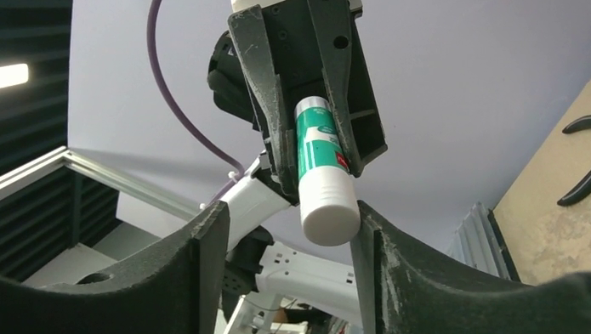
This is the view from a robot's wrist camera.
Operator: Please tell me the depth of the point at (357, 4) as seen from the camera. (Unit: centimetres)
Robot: ~22.2 centimetres
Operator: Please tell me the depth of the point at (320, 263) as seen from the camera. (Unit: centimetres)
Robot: ~52.7 centimetres
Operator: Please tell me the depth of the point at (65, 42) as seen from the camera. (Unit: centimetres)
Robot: ~239.3 centimetres
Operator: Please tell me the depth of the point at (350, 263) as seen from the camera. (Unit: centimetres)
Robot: ~83.8 centimetres
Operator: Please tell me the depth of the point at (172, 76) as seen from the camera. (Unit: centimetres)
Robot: ~75.9 centimetres
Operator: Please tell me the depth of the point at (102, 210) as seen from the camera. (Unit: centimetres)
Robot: ~350.0 centimetres
